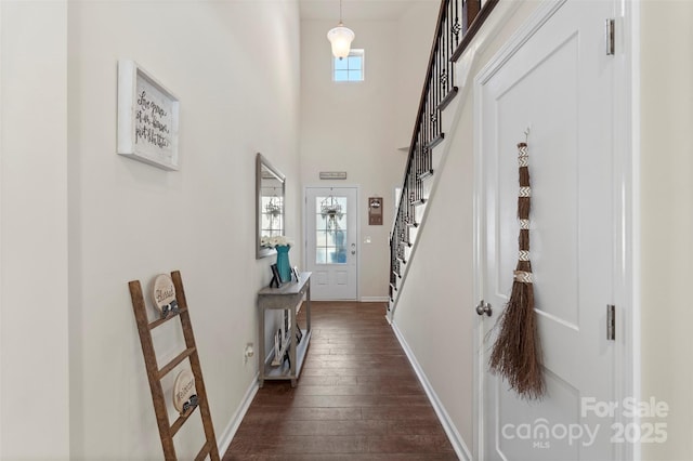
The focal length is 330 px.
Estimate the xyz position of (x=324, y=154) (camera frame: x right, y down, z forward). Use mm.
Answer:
(-419, -1441, 6262)

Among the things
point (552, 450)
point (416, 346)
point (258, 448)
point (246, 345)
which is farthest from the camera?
point (416, 346)

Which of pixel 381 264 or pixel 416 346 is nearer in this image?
pixel 416 346

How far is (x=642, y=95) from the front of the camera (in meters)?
0.81

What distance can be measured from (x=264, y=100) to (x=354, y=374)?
106 inches

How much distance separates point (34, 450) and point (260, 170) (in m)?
2.28

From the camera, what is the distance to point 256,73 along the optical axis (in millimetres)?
2859

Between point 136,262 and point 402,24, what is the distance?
21.2 ft

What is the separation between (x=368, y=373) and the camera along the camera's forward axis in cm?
297

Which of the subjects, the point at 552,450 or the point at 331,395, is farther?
the point at 331,395

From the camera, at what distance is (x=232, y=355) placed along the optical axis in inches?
85.3

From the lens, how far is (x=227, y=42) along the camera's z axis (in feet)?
7.05

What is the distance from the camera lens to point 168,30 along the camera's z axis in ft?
4.64

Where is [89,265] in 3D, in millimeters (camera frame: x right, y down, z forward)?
(-744, 102, 960)

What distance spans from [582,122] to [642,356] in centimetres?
66

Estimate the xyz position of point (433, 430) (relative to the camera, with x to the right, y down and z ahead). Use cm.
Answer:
(56, 129, 213)

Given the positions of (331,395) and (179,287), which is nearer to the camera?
(179,287)

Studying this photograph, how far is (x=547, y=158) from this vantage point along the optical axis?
3.84 feet

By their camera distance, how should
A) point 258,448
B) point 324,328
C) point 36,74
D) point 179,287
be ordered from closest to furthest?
1. point 36,74
2. point 179,287
3. point 258,448
4. point 324,328

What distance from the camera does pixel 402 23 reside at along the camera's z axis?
19.9 feet

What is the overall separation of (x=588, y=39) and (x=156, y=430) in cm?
201

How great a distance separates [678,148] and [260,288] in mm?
2693

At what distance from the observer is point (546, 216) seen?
119 centimetres
